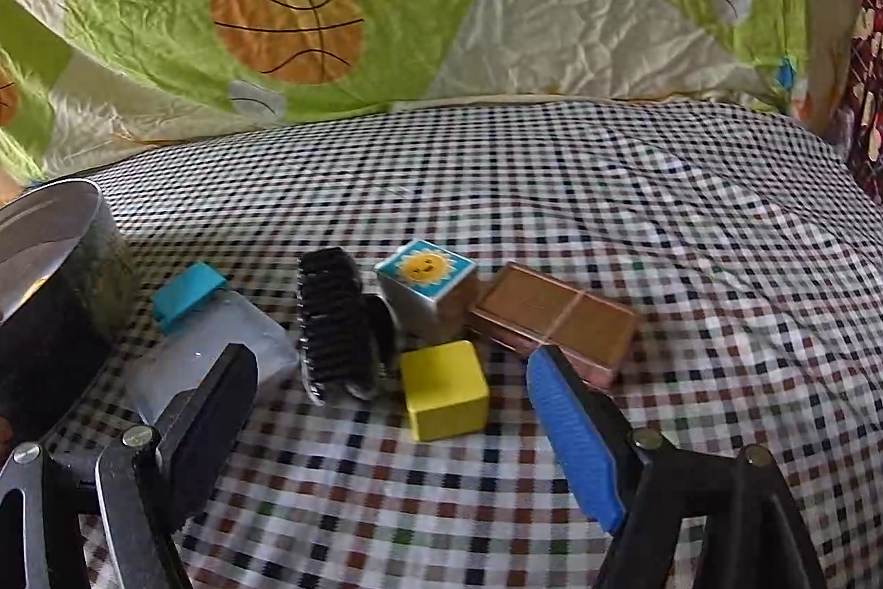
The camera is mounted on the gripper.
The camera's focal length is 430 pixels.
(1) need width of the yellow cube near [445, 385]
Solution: 3.0 centimeters
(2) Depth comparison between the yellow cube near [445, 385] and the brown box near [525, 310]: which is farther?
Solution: the brown box
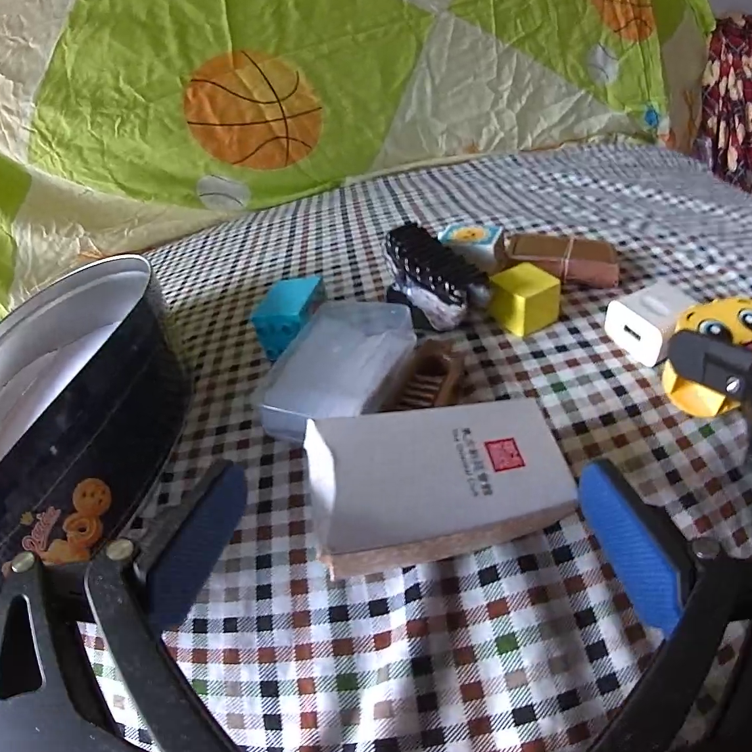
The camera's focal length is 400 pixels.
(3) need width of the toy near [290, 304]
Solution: 4.7 centimeters
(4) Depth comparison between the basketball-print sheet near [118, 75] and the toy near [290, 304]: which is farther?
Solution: the basketball-print sheet
